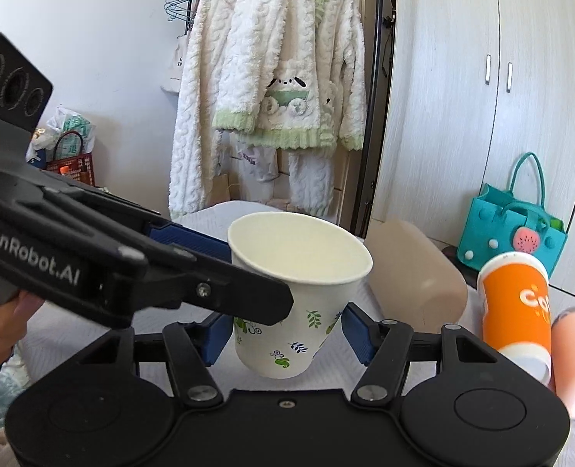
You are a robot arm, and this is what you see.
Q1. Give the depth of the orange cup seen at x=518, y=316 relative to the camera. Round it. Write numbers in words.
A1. Seventeen centimetres.

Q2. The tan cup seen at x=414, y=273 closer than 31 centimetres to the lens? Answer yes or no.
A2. Yes.

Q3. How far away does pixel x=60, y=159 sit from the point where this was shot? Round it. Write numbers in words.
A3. Eighty-four centimetres.

